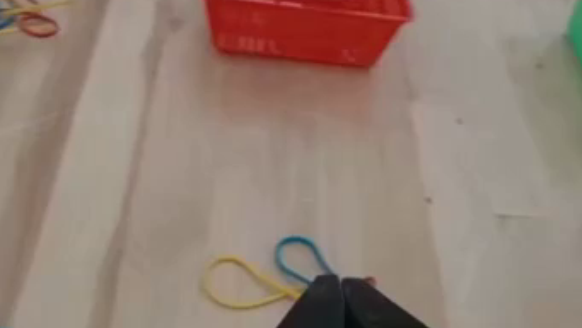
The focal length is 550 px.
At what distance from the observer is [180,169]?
34.9 cm

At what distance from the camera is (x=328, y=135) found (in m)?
0.388

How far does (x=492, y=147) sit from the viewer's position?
16.04 inches

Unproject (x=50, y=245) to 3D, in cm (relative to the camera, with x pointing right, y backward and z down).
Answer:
(-13.3, -30.2, 4.5)

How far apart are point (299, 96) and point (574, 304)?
228 mm

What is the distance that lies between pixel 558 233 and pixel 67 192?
0.316m

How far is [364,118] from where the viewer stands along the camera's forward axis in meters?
0.405

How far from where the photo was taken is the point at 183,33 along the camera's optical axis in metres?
0.432

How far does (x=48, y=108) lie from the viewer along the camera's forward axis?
0.363 metres

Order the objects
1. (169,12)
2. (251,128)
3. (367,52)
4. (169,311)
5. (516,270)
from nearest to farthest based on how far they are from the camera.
(169,311)
(516,270)
(251,128)
(367,52)
(169,12)

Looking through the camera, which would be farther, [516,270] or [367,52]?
[367,52]

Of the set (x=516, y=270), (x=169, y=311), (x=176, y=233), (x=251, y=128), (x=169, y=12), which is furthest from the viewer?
(x=169, y=12)

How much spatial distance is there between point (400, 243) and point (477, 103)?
0.513 feet

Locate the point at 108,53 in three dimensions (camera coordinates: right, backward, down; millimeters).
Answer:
(-132, -405, -79)

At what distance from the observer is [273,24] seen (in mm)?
393

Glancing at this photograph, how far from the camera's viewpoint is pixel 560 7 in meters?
0.547

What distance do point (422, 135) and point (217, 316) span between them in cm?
20.2

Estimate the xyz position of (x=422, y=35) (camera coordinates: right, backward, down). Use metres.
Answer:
(0.112, -0.480, -0.109)

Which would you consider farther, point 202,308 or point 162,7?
point 162,7

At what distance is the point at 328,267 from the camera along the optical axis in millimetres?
321

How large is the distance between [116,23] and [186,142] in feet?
0.425

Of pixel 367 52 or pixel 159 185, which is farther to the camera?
pixel 367 52

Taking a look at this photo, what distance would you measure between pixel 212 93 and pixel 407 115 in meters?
0.144
